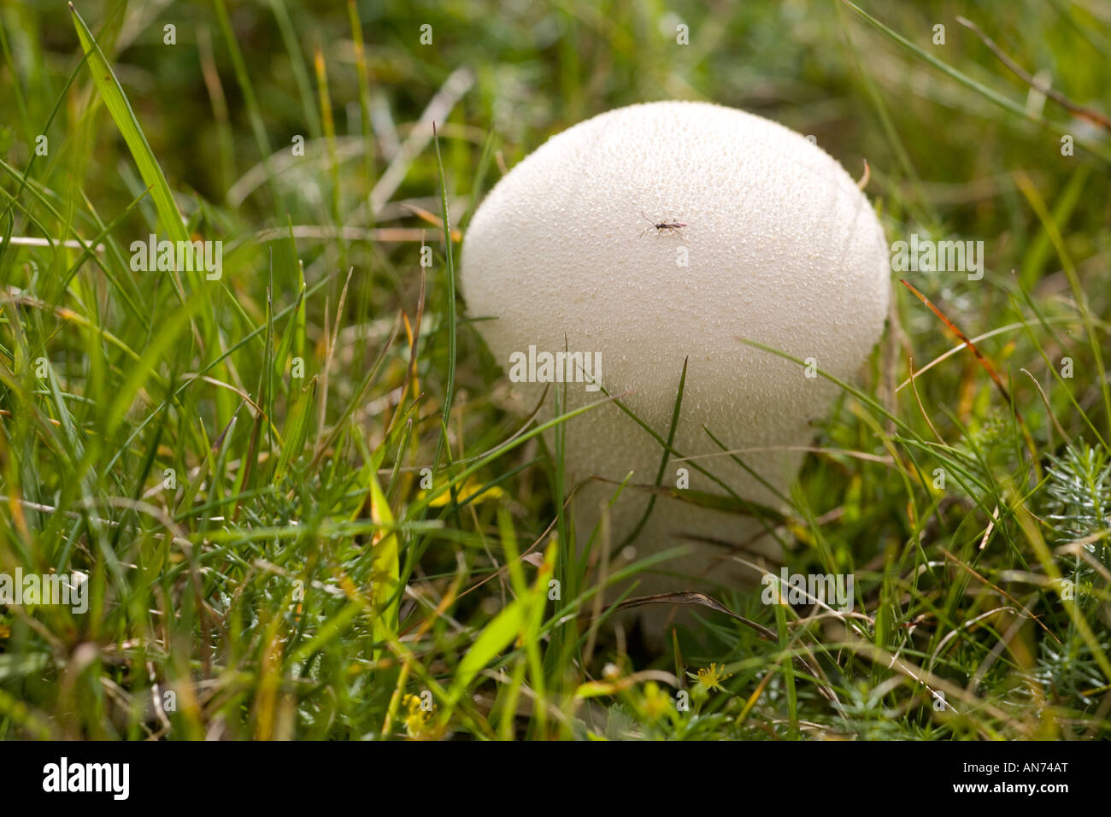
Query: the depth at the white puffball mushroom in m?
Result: 0.180
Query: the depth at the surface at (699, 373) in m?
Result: 0.183
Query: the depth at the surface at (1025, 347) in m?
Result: 0.247
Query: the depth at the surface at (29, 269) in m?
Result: 0.206
